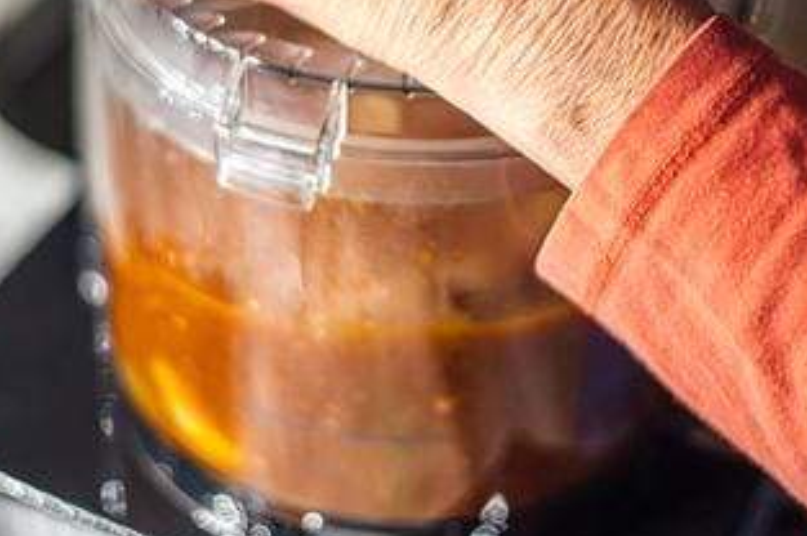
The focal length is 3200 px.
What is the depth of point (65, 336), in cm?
98.5
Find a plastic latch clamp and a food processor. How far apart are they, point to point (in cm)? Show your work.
Plastic latch clamp: pixel (279, 135), depth ≈ 85.3 cm
Food processor: pixel (341, 302), depth ≈ 87.6 cm
Offset across the image ≈ 4.9 cm
Depth offset = 87.6 − 85.3 = 2.3 cm
Total distance = √(offset across the image² + depth offset²) = √(4.9² + 2.3²) = 5.4 cm
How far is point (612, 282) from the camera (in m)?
0.822
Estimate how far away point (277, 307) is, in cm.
88.5
